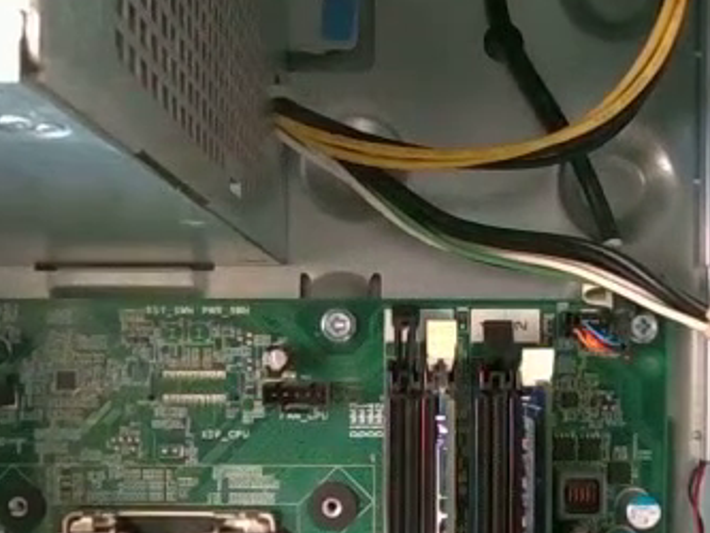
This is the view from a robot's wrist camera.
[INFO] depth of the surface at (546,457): 18.6 cm.
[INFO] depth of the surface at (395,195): 19.4 cm.
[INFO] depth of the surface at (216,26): 13.0 cm.
